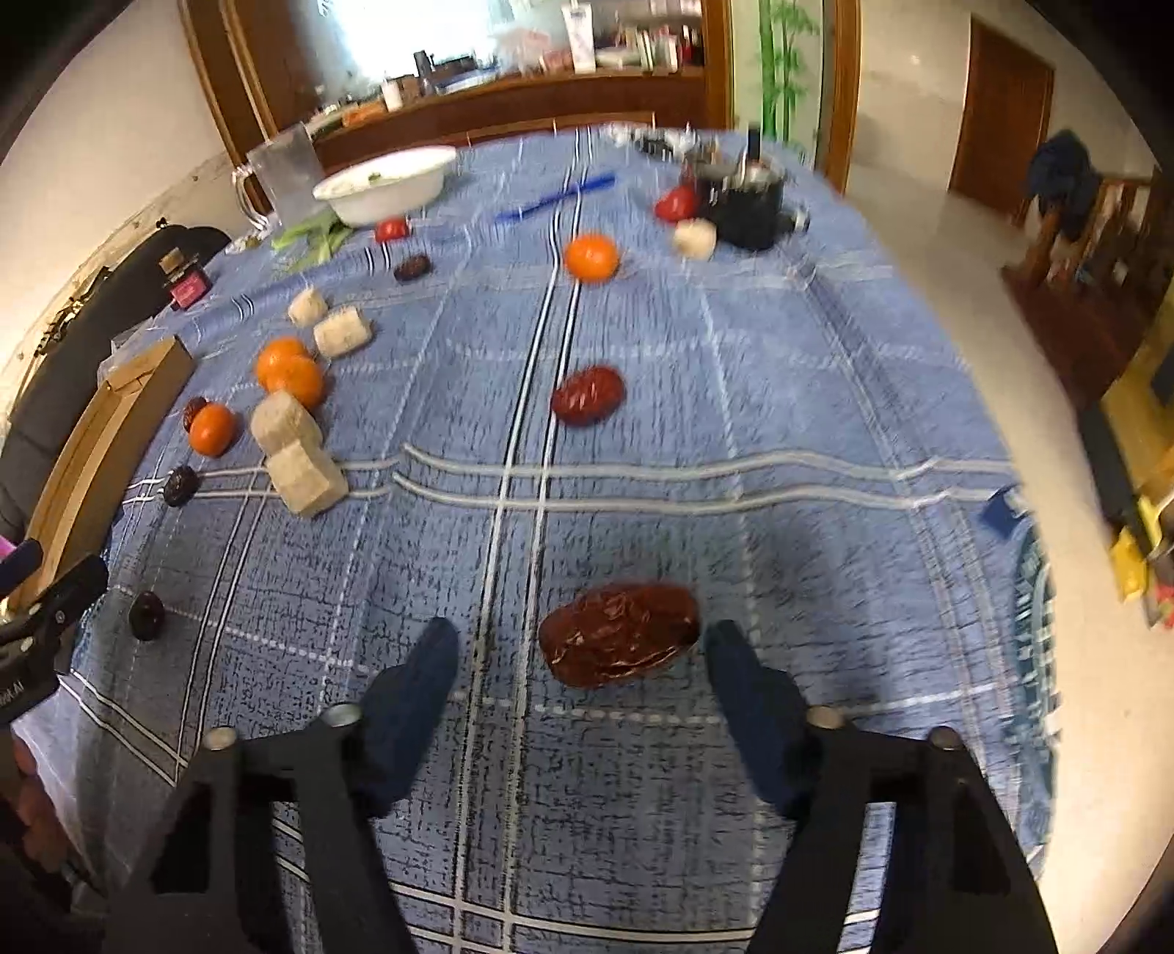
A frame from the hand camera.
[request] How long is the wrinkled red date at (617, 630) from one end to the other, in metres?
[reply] 0.043
